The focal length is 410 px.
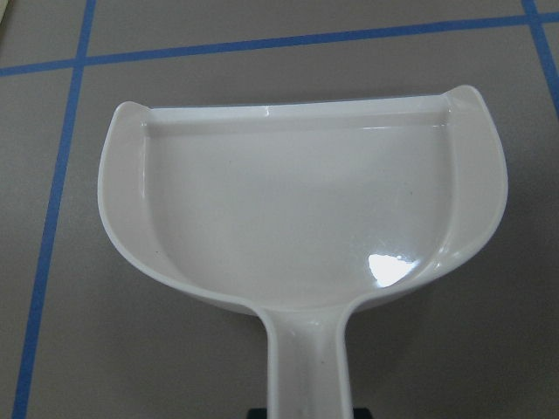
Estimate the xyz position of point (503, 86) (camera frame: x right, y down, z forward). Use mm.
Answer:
(172, -96, 311)

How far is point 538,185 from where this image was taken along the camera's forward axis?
282 millimetres

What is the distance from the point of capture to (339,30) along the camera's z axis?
1.137 ft

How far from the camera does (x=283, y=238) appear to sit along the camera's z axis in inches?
10.41

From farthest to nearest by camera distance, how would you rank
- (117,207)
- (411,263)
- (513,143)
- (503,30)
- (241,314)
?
(503,30), (513,143), (241,314), (411,263), (117,207)

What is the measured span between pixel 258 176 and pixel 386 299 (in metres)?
0.135

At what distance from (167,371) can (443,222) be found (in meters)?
0.203

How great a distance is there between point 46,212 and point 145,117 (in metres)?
0.115

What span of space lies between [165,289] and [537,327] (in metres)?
0.243

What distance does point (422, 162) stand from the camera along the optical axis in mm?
277

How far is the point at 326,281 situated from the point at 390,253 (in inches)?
1.77

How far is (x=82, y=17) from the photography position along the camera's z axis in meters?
0.385

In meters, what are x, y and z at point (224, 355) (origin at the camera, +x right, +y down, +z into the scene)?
(-0.036, 0.094, 0.266)

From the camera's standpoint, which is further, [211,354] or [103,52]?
[103,52]

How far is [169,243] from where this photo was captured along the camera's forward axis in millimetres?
253

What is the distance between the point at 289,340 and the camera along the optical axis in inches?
6.19

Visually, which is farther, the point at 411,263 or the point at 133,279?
the point at 133,279

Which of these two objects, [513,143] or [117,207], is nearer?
[117,207]

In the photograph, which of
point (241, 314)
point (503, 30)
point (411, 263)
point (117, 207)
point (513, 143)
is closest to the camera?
point (117, 207)

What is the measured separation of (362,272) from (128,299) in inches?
6.42

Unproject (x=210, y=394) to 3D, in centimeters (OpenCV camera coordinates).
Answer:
(-4.5, 11.6, 25.9)

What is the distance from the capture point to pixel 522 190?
28.2 cm

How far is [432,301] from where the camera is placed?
263 millimetres
